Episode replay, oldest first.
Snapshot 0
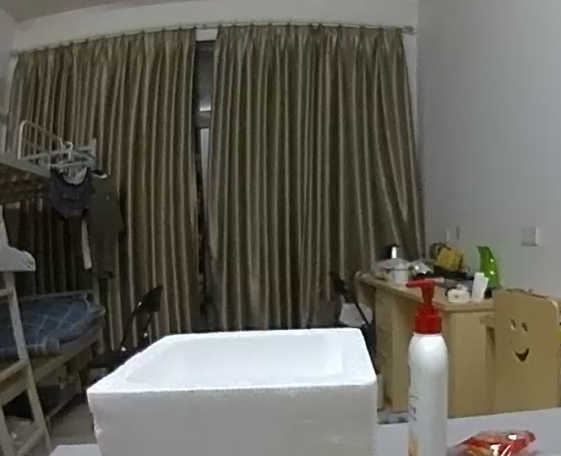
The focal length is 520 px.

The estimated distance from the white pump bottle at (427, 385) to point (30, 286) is 13.4 ft.
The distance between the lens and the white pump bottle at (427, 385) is 1.5 ft.
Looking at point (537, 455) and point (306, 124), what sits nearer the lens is point (537, 455).
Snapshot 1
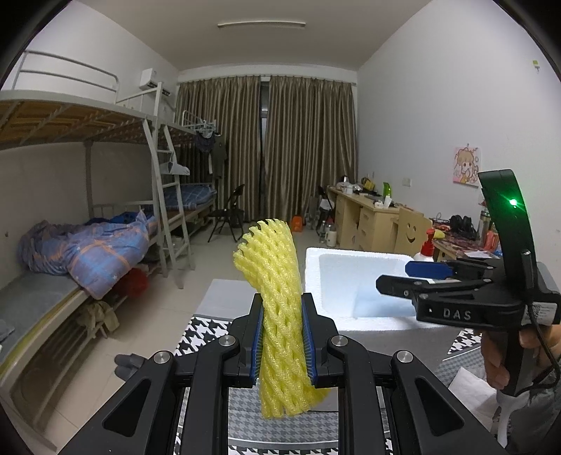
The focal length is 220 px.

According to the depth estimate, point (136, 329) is 3.9 ft from the camera.
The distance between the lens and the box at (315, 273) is 0.8 ft.
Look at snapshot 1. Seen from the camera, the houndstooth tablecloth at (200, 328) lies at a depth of 1.2 ft.
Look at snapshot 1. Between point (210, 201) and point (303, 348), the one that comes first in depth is point (303, 348).
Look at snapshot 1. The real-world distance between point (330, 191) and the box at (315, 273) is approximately 11.0 ft.
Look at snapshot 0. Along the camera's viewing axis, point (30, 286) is 12.8 ft out.
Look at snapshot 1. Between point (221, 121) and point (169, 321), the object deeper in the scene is point (221, 121).
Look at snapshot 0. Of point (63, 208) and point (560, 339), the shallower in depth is point (560, 339).
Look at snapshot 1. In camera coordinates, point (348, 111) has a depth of 10.7 ft.
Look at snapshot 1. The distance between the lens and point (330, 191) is 11.2 ft.
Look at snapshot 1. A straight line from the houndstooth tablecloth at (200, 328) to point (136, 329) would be 4.3 ft long.
